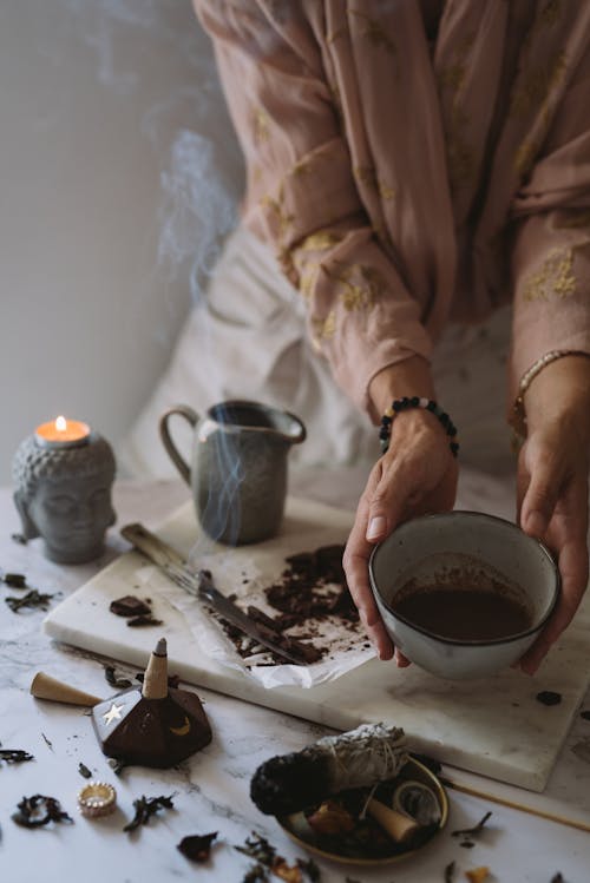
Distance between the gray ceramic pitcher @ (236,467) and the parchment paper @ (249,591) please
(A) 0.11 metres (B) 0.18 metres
(A)
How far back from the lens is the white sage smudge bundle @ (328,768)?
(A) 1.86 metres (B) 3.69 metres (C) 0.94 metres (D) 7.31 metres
(C)
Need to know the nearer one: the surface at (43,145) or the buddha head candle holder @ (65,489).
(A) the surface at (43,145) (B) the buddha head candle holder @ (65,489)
(B)
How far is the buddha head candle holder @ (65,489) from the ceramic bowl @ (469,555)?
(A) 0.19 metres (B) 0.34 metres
(B)
